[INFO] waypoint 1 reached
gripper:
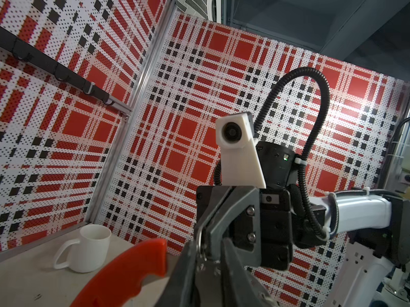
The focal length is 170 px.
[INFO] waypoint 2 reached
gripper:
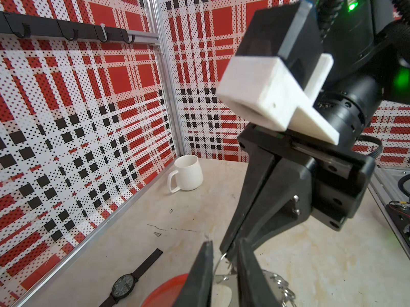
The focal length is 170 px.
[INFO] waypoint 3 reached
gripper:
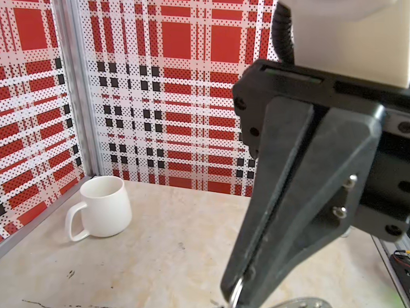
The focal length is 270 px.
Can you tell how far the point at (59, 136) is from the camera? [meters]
0.699 metres
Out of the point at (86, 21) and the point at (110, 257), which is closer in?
The point at (110, 257)
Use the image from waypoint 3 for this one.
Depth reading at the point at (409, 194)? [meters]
0.115 metres
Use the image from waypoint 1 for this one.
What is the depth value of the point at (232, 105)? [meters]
0.719 metres
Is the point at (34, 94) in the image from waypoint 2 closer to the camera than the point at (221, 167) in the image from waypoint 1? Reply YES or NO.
NO
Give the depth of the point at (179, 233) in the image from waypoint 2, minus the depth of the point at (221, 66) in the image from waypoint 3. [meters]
-0.182 metres
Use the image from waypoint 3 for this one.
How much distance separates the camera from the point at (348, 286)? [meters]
0.438 metres
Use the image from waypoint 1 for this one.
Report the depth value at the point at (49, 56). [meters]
0.409 metres
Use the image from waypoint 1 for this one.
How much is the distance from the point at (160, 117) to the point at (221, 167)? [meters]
0.608 metres
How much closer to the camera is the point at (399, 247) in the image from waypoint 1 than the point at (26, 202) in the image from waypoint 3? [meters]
0.311 metres
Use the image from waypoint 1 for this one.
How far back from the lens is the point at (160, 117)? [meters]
0.752 metres
